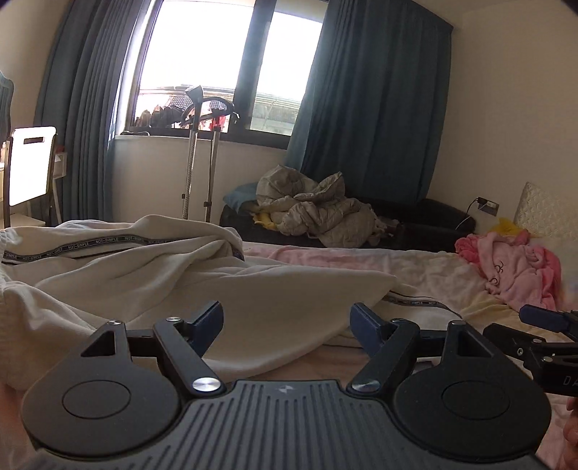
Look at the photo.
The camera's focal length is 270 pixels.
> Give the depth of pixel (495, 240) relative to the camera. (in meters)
Its depth is about 0.849 meters.
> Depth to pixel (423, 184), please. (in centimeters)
Pixel (423, 184) sits about 203.4 centimeters away.
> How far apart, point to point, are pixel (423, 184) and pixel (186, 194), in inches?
72.0 inches
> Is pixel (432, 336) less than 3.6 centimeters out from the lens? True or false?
false
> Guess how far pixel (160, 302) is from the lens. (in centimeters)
Roughly 32.4 centimeters from the viewpoint.
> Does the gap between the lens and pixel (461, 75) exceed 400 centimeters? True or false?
false
